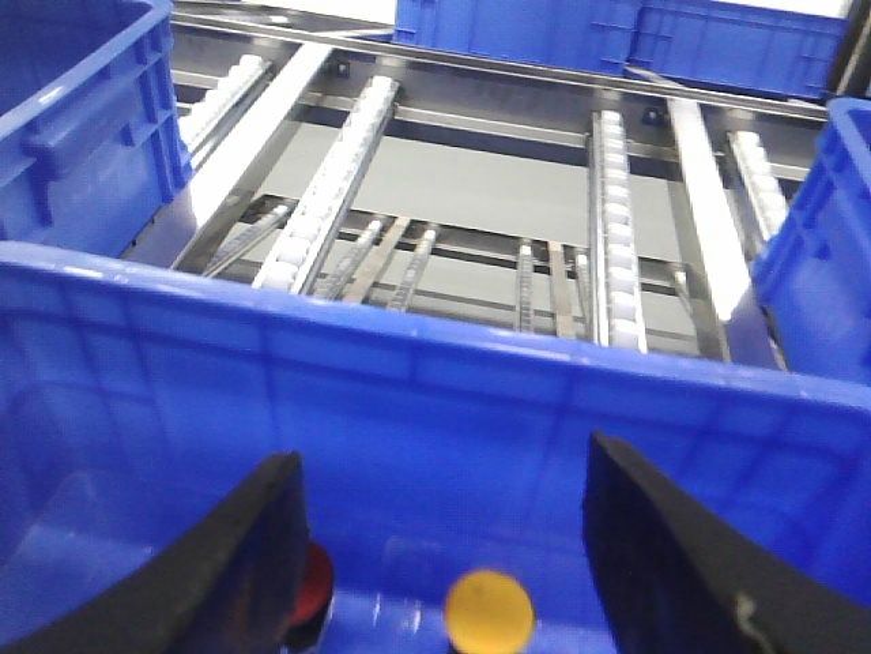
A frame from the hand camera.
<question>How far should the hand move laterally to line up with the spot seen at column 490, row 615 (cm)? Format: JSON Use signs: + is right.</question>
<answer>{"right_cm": 2.2}</answer>
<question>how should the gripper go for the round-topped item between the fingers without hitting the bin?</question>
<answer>Come straight down, clear of the bin walls</answer>
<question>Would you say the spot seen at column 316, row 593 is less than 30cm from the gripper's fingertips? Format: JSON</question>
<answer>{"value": true}</answer>
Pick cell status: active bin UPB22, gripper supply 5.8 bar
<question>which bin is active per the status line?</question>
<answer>UPB22</answer>
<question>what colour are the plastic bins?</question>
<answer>Blue</answer>
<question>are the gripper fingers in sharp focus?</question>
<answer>No, they're blurry</answer>
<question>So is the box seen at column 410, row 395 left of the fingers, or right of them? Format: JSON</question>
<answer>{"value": "left"}</answer>
